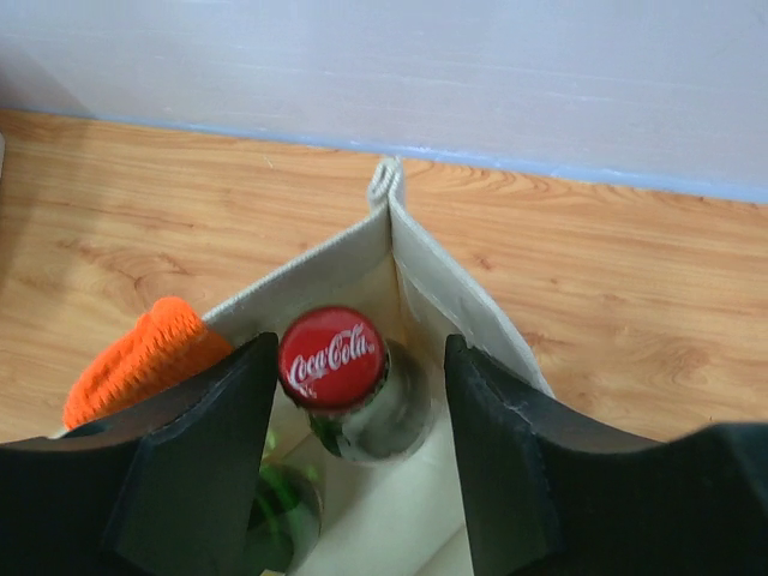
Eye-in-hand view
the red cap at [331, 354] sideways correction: Left by 0.006 meters
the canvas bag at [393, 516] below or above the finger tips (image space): Below
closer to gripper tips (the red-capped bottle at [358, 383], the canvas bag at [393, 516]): The red-capped bottle
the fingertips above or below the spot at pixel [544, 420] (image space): Above
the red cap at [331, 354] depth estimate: 0.117 meters
